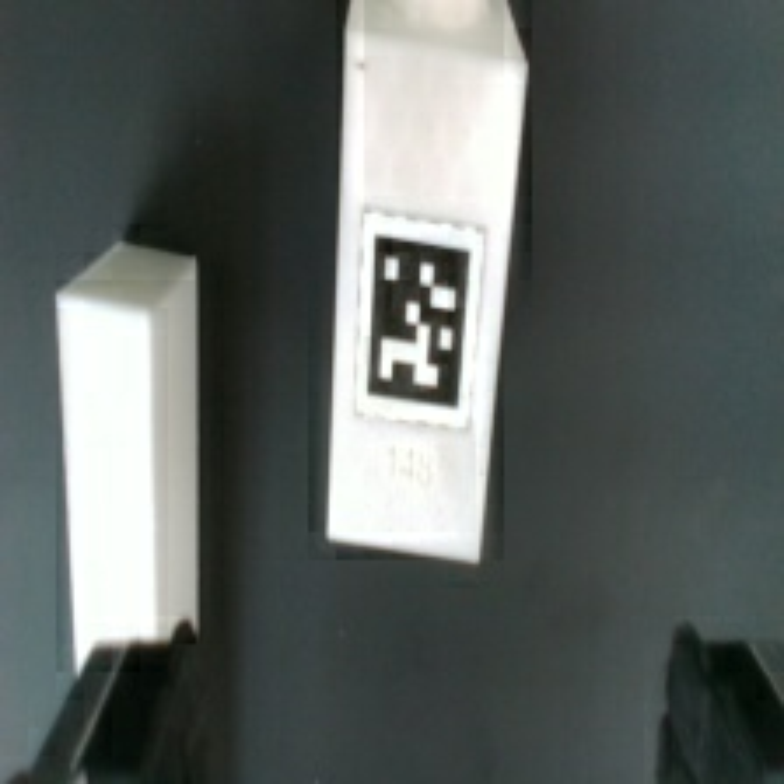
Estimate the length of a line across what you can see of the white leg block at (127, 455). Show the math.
True size: about 3.0 cm
Endpoints: (63, 457), (192, 455)
Size in the image = sqrt((192 - 63)^2 + (457 - 455)^2) = 129 px
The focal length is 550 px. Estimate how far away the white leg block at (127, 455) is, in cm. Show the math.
Depth = focal length * true size / size in the image = 550 * 3.0 / 129 = 12.8 cm
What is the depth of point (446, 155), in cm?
10.9
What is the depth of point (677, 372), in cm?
15.6
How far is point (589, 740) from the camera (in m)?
0.18
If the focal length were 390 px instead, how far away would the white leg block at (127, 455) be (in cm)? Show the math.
Depth = focal length * true size / size in the image = 390 * 3.0 / 129 = 9.1 cm
